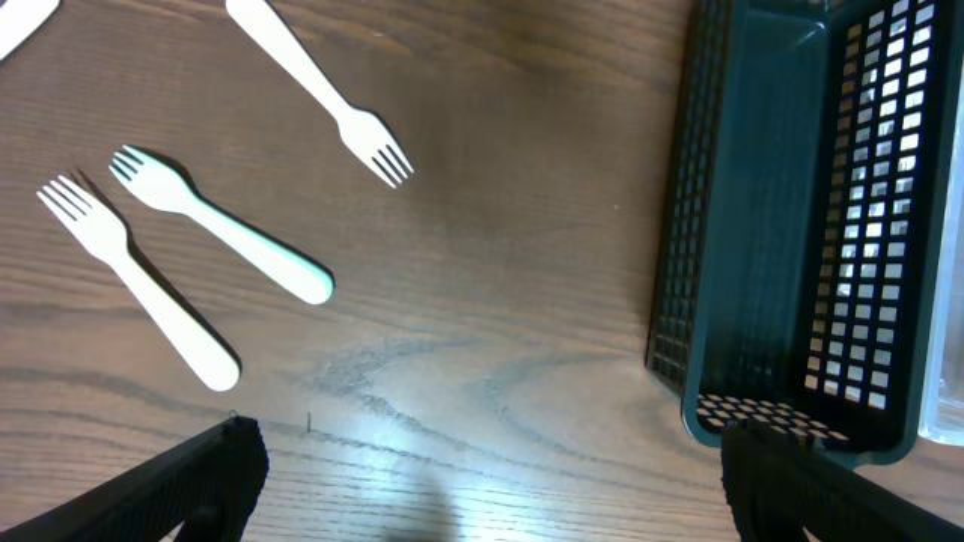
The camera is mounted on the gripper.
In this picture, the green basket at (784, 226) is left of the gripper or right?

right

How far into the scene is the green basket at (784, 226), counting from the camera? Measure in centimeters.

33.7cm

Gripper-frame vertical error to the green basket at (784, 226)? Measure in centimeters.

down by 4.8cm

